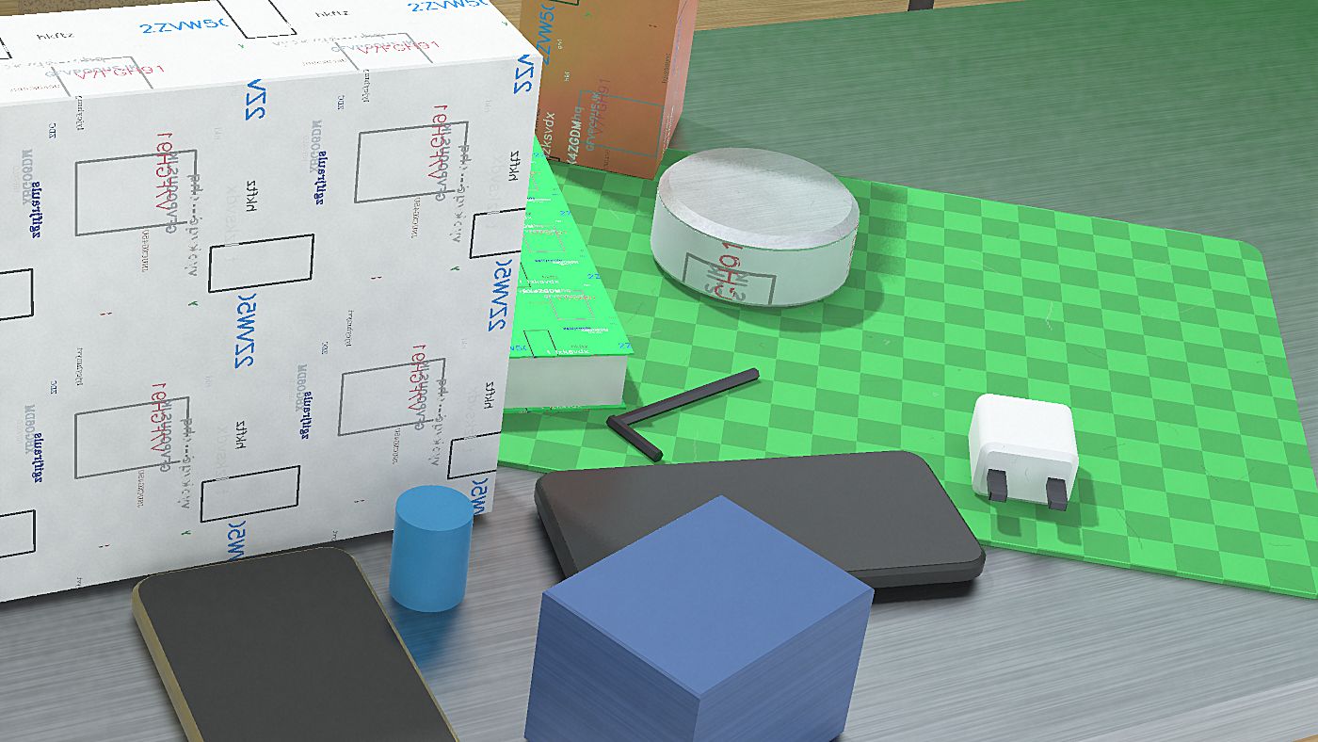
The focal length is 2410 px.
Could you estimate how far the surface at (x=1237, y=313) is from the camera, in centimeters?

104.2 cm.

Which one is less deep in the scene, the can near (x=754, y=228) or the surface at (x=103, y=387)?

The surface at (x=103, y=387).

distance camera the hex key near (x=671, y=404)
Answer in centimeters.

91.6 cm.

40 cm — is the plug near (x=1022, y=450) closer than that to the camera? Answer yes or no.

No.

The surface at (x=135, y=45) or the surface at (x=842, y=310): which one is farther away from the camera?

The surface at (x=842, y=310).

Looking at this photo, what's the depth of the cylinder near (x=430, y=548), in centimeters?

78.4 cm.

distance camera the surface at (x=249, y=620)
Answer in centimeters.

76.9 cm.

